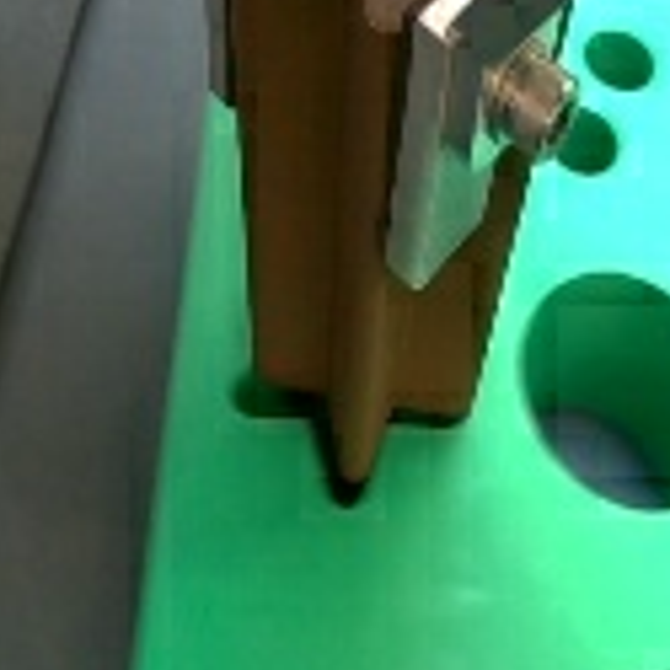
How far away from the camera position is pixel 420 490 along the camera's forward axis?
0.197m

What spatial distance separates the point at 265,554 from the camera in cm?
18.9

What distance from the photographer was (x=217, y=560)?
0.618ft

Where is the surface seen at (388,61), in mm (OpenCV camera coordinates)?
(7, -29, 118)

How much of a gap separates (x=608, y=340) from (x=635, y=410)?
0.065 feet

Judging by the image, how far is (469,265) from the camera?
6.23 inches

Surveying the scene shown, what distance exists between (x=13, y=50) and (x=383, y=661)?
229 mm

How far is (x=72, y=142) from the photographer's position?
31.4 cm

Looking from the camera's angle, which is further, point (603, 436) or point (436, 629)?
point (603, 436)

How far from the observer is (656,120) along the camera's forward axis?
254 millimetres

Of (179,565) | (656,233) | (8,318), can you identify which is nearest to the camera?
(179,565)

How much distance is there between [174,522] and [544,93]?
4.63 inches

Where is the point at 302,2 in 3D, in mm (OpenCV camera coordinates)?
(-5, -39, 129)

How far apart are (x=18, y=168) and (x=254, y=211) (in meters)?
0.180

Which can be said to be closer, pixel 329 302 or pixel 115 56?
pixel 329 302

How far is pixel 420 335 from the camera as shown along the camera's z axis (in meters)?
0.169

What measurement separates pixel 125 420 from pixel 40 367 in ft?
0.111

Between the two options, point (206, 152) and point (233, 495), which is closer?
point (233, 495)

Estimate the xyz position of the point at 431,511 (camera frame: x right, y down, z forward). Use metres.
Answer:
(0.022, 0.030, 0.195)

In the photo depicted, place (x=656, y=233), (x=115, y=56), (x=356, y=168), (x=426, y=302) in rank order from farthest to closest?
(x=115, y=56) → (x=656, y=233) → (x=426, y=302) → (x=356, y=168)

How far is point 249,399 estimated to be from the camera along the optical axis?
0.212 meters

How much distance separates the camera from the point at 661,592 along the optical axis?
18.8 cm

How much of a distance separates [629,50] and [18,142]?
0.701 ft
